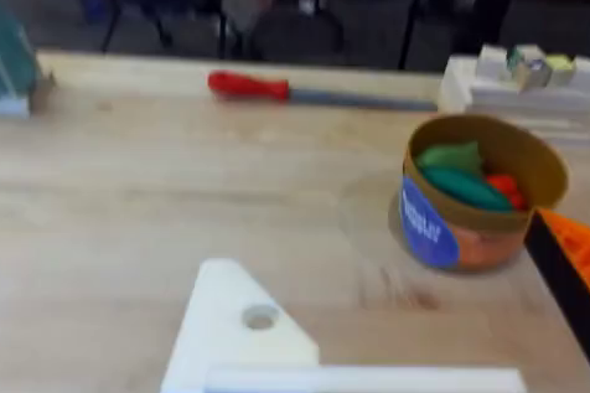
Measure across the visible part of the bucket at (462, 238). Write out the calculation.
Physical size ≈ 14.8 cm
Edge pixels: (474, 269), (492, 118)
Size in the image = √((492 - 474)² + (269 - 118)²) = 152 px
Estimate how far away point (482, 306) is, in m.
0.405
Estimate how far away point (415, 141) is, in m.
0.418
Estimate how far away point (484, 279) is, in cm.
42.4
